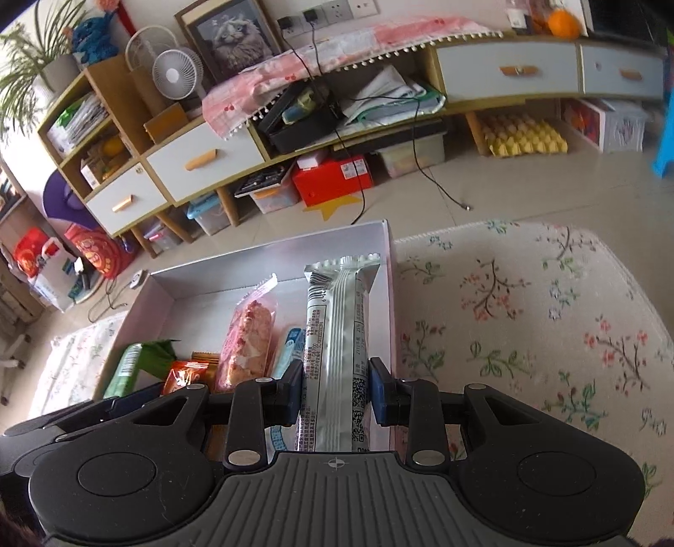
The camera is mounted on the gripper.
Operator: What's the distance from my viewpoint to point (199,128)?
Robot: 76.4 centimetres
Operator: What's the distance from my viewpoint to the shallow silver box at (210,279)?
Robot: 28.8 centimetres
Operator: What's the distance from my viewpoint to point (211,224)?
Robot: 107.7 centimetres
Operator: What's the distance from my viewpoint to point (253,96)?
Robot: 70.5 centimetres
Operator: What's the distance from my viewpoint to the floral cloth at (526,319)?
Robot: 18.2 centimetres
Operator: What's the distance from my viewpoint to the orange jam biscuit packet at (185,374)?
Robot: 20.5 centimetres
